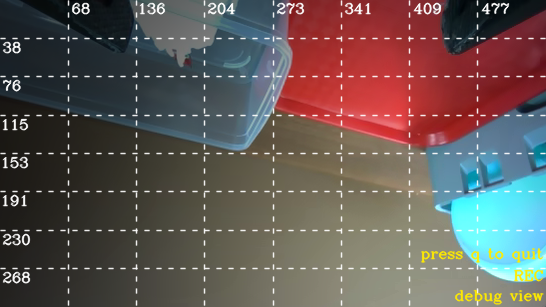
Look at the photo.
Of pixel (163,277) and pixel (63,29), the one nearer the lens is pixel (63,29).
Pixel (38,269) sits 48.8 centimetres from the camera.
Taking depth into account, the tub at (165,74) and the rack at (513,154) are 41.2 centimetres apart.
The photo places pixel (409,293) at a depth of 61.3 centimetres.
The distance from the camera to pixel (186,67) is 38.8 centimetres.
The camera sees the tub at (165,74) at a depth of 37.9 centimetres.
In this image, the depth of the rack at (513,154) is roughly 35.8 centimetres.
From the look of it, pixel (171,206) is 56.9 centimetres from the camera.
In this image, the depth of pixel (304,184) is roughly 64.8 centimetres.
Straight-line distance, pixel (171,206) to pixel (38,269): 20.4 centimetres.
